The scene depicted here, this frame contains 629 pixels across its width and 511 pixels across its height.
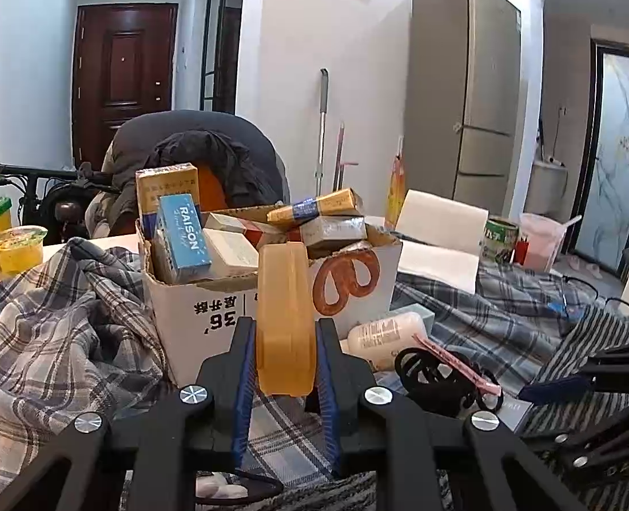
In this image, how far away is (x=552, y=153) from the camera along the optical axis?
2718mm

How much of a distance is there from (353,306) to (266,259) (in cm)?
18.5

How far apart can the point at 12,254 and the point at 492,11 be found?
84.64 inches

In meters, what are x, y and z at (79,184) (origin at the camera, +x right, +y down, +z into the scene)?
(-0.516, -0.153, 0.637)

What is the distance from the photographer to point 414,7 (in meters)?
1.64

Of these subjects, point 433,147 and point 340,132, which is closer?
point 340,132

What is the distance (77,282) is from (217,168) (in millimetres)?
535

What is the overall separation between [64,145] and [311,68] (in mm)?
2699

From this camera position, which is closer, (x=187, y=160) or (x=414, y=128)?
(x=187, y=160)

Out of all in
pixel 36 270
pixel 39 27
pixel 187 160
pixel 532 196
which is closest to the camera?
pixel 36 270

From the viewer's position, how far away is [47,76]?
1817mm

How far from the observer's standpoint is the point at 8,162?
1205 mm

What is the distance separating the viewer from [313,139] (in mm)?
1716

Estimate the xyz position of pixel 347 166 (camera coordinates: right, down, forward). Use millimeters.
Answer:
(183, -481, 1870)

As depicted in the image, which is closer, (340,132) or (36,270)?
(36,270)

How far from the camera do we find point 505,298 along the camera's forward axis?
0.41 m

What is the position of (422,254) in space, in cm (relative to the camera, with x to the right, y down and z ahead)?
(14.6, -0.1, 45.7)

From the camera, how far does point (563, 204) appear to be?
272.8 centimetres

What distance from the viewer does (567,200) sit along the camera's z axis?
2680 mm

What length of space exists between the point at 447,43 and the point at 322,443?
6.426 ft

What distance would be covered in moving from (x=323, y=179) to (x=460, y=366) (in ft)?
5.51

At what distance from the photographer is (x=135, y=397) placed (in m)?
0.20

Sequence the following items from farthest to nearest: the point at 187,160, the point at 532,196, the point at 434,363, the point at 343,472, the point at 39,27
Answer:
the point at 532,196 > the point at 39,27 > the point at 187,160 > the point at 434,363 > the point at 343,472
